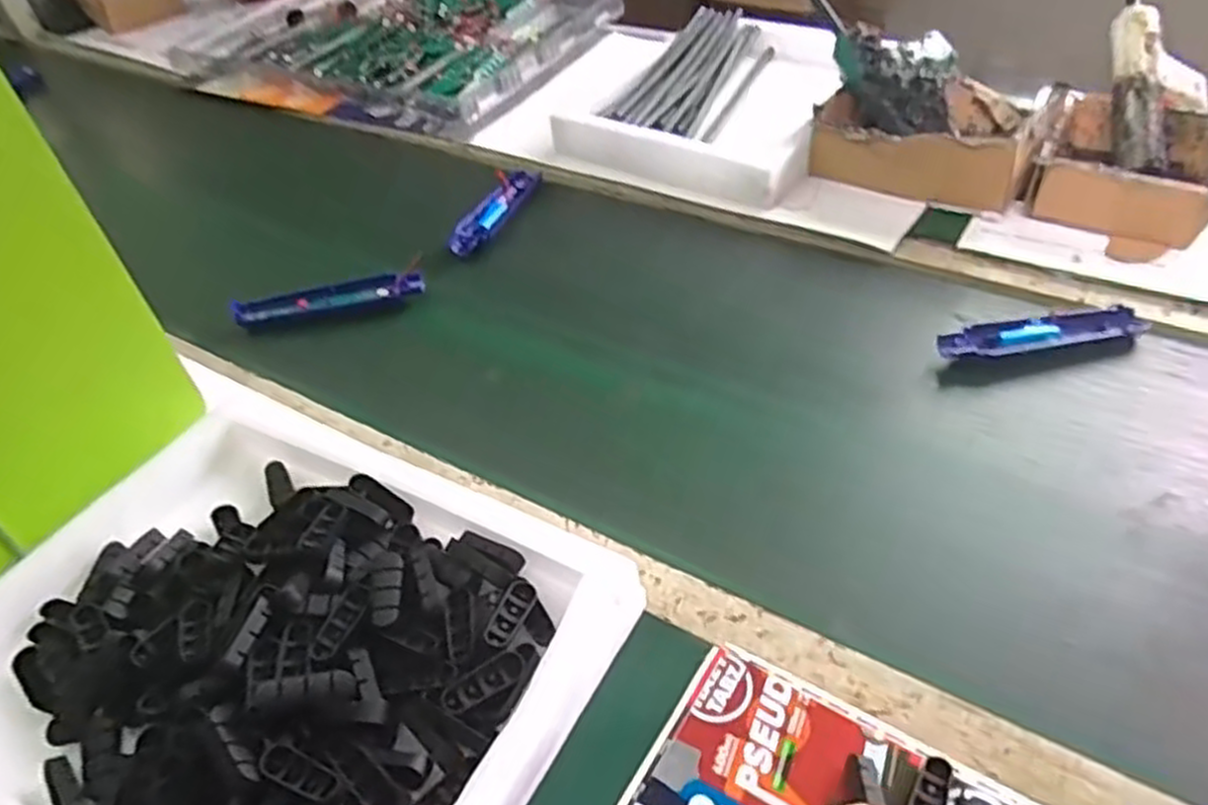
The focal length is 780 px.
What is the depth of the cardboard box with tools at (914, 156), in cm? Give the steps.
Endpoints: (814, 117), (1034, 152)
Physical size ≈ 23.4 cm
Apparent size = √((1034 - 814)² + (152 - 117)²) = 223 px
Depth = focal length × physical size / apparent size = 780 × 23.4 / 223 = 81.8 cm
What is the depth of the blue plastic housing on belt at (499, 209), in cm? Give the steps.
Endpoints: (526, 171), (456, 257)
Physical size ≈ 11.8 cm
Apparent size = √((526 - 456)² + (257 - 171)²) = 111 px
Depth = focal length × physical size / apparent size = 780 × 11.8 / 111 = 82.9 cm
